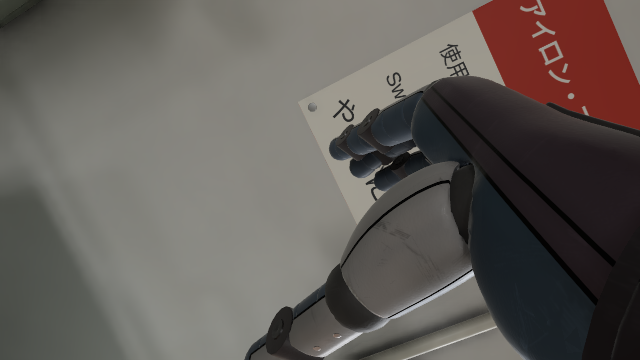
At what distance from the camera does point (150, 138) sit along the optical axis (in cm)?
43.8

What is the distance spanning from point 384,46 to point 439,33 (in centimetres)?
5.5

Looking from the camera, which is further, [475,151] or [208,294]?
[208,294]

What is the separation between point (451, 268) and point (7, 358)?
0.659 m

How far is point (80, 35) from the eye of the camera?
1.420 feet

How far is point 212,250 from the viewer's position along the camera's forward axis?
44.5 centimetres

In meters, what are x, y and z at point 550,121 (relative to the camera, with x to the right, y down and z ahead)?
(0.042, -0.011, 0.070)

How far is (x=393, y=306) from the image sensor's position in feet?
0.281

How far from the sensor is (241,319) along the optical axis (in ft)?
1.482

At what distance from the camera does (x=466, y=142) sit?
8.1 centimetres

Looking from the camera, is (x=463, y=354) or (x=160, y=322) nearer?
(x=463, y=354)

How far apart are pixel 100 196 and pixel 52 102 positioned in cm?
12.3

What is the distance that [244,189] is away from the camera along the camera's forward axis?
0.429m

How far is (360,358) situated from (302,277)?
115mm

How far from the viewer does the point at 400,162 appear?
0.178 meters

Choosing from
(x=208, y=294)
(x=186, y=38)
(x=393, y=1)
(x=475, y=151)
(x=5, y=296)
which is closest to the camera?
(x=475, y=151)

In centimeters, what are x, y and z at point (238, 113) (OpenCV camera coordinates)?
(-9.0, -7.3, 41.9)

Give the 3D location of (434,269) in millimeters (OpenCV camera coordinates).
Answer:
(23, 18, 77)

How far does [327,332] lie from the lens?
0.099m

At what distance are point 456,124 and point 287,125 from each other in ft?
1.099

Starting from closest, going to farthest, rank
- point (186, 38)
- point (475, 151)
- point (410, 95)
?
point (475, 151)
point (410, 95)
point (186, 38)

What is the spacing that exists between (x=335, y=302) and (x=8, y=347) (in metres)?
0.619

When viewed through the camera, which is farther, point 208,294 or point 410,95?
point 208,294
